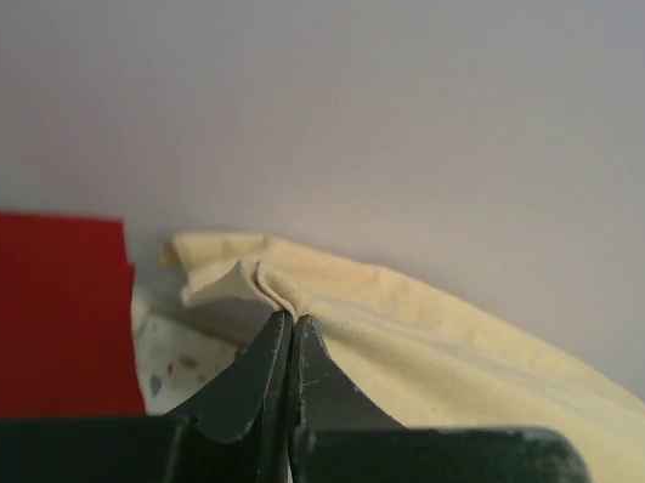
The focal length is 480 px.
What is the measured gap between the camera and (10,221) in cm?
36.6

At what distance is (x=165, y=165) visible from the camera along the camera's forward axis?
402mm

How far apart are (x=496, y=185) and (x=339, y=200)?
13.6cm

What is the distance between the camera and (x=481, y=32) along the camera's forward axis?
31.0 cm

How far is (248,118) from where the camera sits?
1.199ft

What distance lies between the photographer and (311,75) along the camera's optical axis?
338mm

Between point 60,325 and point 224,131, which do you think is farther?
point 224,131

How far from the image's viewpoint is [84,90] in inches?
13.82

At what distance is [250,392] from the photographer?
8.5 cm

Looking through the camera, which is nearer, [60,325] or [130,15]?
[130,15]

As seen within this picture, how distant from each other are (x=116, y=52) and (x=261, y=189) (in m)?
0.154

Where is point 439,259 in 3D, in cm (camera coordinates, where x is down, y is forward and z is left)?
(1.8, 48.0, -11.8)

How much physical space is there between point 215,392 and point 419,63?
0.299m

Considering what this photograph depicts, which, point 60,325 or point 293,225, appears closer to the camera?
point 60,325

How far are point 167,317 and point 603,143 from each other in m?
0.434

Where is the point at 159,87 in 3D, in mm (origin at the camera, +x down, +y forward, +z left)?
(-113, 348, 120)

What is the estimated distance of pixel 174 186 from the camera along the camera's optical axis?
1.373ft

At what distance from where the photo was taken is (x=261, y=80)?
0.341m

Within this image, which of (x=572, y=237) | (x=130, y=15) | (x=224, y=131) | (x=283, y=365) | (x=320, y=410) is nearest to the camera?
(x=320, y=410)

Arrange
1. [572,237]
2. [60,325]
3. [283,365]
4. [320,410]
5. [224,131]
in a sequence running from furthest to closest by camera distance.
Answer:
[572,237] → [224,131] → [60,325] → [283,365] → [320,410]

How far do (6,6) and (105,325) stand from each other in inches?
8.91

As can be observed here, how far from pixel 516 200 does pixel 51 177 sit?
41.3 centimetres

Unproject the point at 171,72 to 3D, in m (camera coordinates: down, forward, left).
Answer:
(-0.121, 0.339, 0.108)
